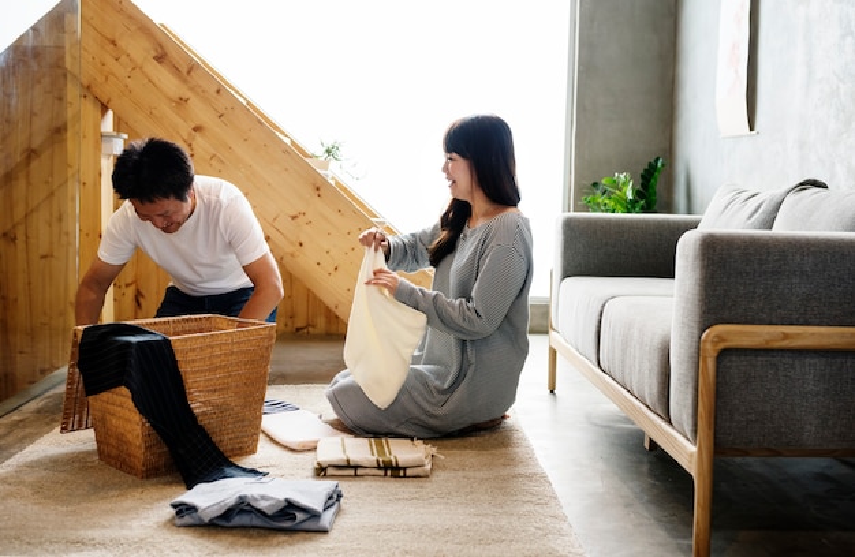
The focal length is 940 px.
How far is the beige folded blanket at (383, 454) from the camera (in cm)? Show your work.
Edge pixels: (315, 454), (437, 456)
Actual span ≈ 34.2 cm
Span in pixels = √((437 - 315)² + (456 - 454)²) = 122 px
Depth = focal length · actual span / span in pixels = 940 · 34.2 / 122 = 263.5 cm
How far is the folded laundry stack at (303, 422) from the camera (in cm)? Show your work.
Edge pixels: (264, 405), (347, 434)
Actual span ≈ 28.6 cm
Span in pixels = √((347 - 264)² + (434 - 405)²) = 88 px
Depth = focal length · actual span / span in pixels = 940 · 28.6 / 88 = 305.5 cm
